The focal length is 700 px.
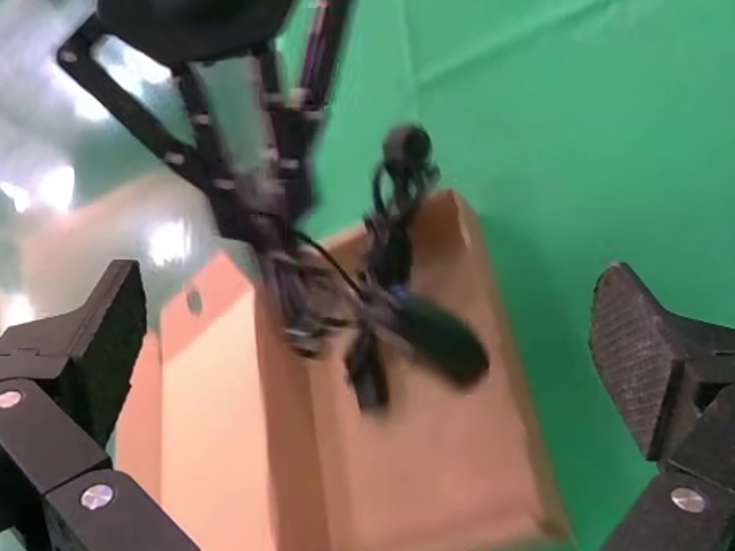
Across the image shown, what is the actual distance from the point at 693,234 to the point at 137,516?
41.6 centimetres

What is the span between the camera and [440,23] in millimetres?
597

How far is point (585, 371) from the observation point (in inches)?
17.33

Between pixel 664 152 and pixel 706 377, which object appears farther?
pixel 664 152

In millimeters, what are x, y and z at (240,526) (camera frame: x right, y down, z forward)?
(-93, 183, 514)

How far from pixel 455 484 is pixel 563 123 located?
0.260 meters

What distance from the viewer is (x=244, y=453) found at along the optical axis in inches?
21.17

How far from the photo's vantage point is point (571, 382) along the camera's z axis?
442 mm

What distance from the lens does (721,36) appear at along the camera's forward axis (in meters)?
0.463

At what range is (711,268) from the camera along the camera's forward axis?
1.377ft

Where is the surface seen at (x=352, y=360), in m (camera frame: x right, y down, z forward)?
(-0.011, 0.058, 0.485)

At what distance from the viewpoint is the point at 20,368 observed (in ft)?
0.371

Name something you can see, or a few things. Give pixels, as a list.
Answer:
- mouse [437,339]

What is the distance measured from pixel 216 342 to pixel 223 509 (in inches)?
5.46

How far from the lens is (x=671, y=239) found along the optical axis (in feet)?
1.437

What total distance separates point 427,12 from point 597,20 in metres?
0.154

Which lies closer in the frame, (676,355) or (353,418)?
(676,355)

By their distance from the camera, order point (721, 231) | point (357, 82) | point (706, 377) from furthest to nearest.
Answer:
point (357, 82) → point (721, 231) → point (706, 377)
